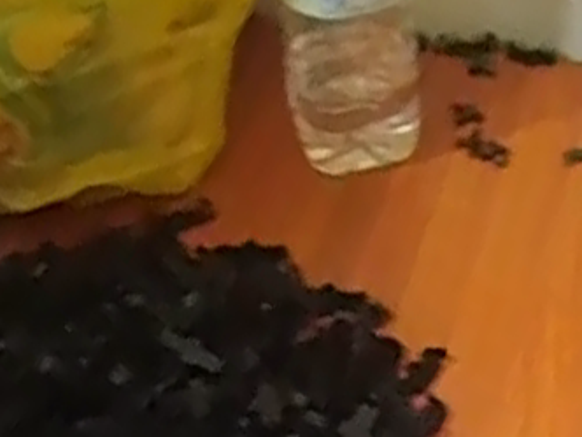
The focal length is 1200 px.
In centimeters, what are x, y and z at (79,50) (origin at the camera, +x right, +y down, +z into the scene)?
(-9.8, -7.8, 55.2)

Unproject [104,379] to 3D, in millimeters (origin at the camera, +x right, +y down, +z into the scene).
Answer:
(-71, 61, 466)

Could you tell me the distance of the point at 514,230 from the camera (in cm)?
57.7

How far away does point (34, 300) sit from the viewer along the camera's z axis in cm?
53.5

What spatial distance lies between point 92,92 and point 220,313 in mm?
133

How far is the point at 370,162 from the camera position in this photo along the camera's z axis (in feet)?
2.040

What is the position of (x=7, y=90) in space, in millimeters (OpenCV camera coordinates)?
(-131, -59, 554)

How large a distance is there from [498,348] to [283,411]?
119mm

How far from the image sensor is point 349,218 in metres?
0.597

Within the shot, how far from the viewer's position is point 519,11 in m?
0.606

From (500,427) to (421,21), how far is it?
0.919ft

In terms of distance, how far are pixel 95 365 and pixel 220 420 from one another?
0.053 meters

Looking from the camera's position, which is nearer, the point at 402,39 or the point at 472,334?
the point at 472,334

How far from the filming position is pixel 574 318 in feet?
1.797

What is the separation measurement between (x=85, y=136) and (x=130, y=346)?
14.1 centimetres

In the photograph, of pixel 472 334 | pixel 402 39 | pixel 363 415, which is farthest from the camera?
pixel 402 39

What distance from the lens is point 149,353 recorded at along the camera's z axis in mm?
480

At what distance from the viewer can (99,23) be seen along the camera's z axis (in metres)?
0.546

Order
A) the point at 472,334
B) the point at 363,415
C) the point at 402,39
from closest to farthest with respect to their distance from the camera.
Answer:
1. the point at 363,415
2. the point at 472,334
3. the point at 402,39

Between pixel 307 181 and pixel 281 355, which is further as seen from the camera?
pixel 307 181

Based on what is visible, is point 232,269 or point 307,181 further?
point 307,181

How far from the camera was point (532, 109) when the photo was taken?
2.067 feet

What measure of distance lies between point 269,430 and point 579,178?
23.0 cm
